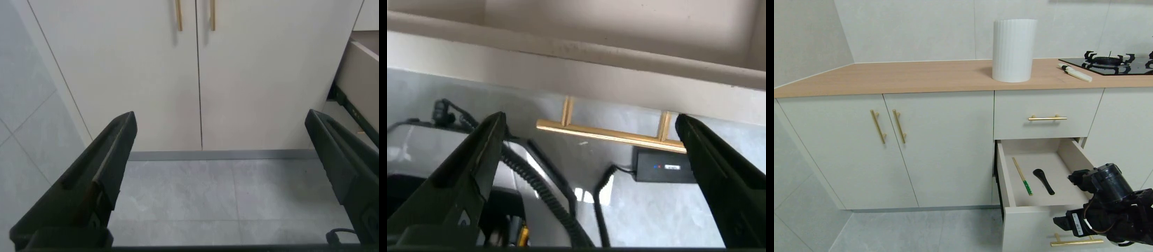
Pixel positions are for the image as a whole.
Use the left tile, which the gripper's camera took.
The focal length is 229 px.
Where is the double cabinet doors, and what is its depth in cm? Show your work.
Location: (263, 70)
Opposite edges: (63, 75), (332, 75)
Span in pixels = 332 − 63 = 269 px
True span ≈ 79.3 cm
Depth = focal length × true span / span in pixels = 229 × 79.3 / 269 = 67.5 cm
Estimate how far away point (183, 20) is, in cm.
57.0
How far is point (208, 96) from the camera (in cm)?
71.9
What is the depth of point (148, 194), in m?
0.853
